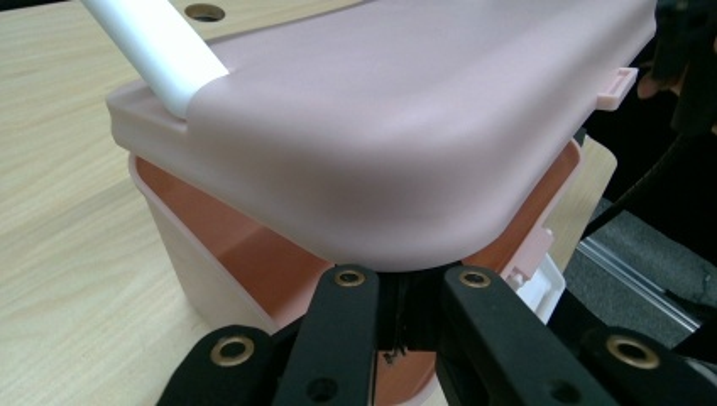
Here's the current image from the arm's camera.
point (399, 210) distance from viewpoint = 0.078 m
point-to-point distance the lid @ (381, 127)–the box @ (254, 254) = 0.222 m
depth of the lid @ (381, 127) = 0.076 m
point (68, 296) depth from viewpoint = 0.231 m
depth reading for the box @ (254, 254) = 0.274 m
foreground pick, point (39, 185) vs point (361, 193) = point (361, 193)
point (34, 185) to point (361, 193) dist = 0.313 m
